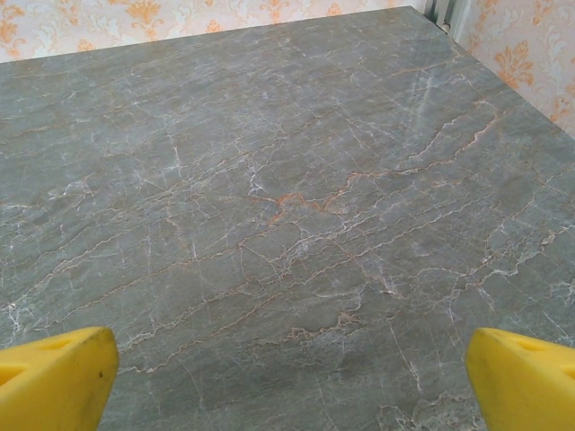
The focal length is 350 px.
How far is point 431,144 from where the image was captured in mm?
246

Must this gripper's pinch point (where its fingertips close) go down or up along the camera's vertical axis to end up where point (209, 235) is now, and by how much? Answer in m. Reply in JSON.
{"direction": "up", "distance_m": 0.022}

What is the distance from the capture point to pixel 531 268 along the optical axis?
0.180 metres

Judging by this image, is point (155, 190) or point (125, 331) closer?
point (125, 331)

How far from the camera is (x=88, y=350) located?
82mm

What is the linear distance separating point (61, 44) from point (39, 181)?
0.223m

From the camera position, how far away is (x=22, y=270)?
0.191 metres

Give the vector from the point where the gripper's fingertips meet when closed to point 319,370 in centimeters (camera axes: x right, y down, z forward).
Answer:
(1.2, 3.3, 5.9)

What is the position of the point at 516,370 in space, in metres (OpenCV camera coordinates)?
(0.048, 0.034, 0.075)

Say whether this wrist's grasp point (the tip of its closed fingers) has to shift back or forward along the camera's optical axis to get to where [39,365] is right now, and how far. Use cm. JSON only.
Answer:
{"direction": "back", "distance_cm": 2.4}

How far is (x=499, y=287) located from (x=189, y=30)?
395mm

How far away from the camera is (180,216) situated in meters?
0.212

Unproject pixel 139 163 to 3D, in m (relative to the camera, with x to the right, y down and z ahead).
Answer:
(-0.106, -0.034, 0.245)

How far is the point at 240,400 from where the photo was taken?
0.146 metres

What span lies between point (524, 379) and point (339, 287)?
0.108 meters

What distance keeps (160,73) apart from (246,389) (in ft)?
0.957

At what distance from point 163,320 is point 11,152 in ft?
0.651

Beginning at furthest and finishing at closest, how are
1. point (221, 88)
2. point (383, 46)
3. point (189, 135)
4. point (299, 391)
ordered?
point (383, 46) → point (221, 88) → point (189, 135) → point (299, 391)

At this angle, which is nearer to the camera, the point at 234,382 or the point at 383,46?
the point at 234,382

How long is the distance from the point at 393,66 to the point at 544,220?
188 mm

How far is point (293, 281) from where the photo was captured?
18.1 centimetres

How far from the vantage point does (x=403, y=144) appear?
0.247 m

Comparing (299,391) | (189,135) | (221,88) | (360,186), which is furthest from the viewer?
(221,88)

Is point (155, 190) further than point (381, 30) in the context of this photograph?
No

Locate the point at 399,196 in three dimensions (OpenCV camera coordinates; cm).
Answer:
(6.6, -1.0, 21.5)

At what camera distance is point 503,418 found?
3.11 inches

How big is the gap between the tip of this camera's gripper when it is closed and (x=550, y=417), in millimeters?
56
